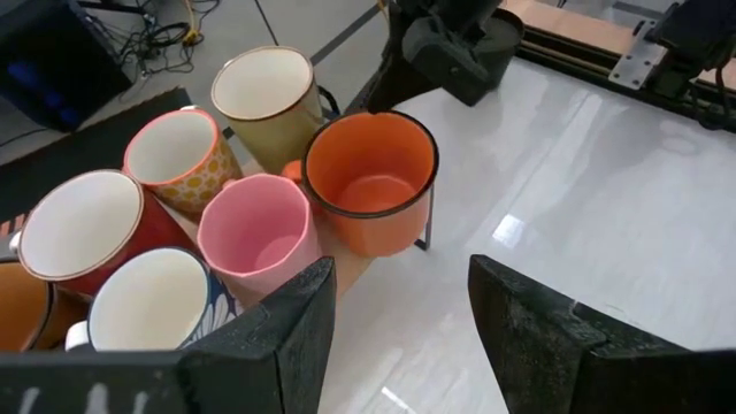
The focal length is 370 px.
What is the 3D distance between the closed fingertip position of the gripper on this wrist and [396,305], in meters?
0.39

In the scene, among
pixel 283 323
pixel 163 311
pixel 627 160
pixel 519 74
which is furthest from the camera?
pixel 519 74

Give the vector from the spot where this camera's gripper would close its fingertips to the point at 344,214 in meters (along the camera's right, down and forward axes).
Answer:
(-0.031, -0.016, 0.177)

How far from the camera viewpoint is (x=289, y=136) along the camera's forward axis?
0.34m

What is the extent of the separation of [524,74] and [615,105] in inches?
6.30

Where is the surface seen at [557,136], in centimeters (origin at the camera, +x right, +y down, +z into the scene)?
(30.0, -12.0, 59.7)

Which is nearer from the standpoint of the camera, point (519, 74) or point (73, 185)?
point (73, 185)

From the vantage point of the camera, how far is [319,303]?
0.08 metres

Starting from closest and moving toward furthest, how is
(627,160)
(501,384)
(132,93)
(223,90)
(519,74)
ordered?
(501,384) → (223,90) → (627,160) → (519,74) → (132,93)

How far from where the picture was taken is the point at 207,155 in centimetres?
30.8

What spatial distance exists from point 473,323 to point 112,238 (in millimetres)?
389

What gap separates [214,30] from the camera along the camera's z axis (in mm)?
2422

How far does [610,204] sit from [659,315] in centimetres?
15.9

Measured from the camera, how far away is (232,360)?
0.04 m

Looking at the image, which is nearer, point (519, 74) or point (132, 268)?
point (132, 268)

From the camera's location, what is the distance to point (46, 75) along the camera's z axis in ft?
6.41

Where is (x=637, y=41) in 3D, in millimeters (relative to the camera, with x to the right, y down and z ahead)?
(493, -312, 681)

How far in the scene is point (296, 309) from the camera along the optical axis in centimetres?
7.1

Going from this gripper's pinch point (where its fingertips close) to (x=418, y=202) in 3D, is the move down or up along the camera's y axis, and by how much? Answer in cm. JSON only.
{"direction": "up", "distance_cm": 2.5}

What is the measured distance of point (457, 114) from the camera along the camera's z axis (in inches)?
25.48

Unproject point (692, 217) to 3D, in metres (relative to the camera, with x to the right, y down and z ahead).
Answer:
(0.438, 0.010, 0.501)

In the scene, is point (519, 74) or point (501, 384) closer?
point (501, 384)

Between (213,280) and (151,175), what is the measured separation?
12.4 centimetres

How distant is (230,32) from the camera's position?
238.6 centimetres

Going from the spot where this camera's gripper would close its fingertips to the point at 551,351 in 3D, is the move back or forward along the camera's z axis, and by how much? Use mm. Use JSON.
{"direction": "back", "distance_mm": 43}

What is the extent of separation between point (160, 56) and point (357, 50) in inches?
50.96

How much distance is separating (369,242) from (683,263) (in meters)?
0.43
